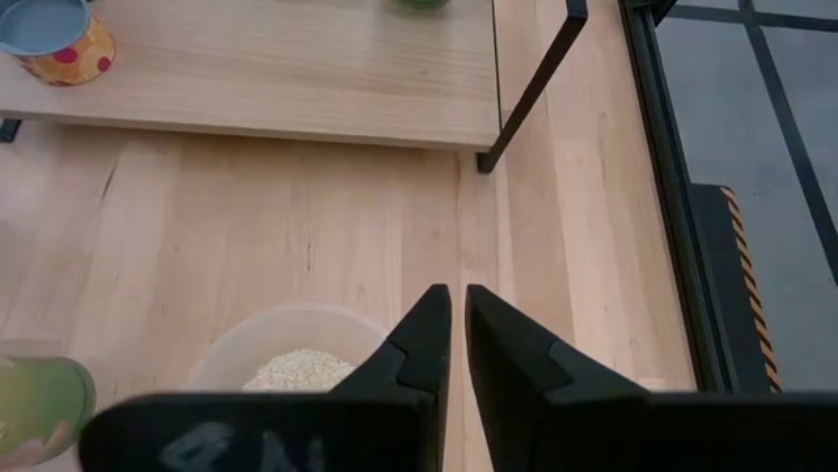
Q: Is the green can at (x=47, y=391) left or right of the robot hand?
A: Relative to my fingers, the green can at (x=47, y=391) is on my left.
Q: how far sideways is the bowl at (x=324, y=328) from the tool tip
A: Lining my fingers up with the bowl at (x=324, y=328) takes a sideways move of 7.8cm to the left.
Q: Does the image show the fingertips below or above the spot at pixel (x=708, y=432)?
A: In the image, the fingertips are above the spot at pixel (x=708, y=432).
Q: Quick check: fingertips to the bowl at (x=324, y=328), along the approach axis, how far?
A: The approach depth from the fingertips to the bowl at (x=324, y=328) is about 15.7cm.
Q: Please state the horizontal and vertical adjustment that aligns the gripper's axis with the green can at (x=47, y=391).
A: The in-plane displacement from the gripper axis to the green can at (x=47, y=391) amounts to 23.3cm to the left and 11.9cm down.
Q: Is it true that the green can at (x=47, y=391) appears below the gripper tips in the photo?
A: Yes.
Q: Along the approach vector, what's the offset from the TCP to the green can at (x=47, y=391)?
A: The fingertips would come level with the green can at (x=47, y=391) after a forward move of 10.5cm.
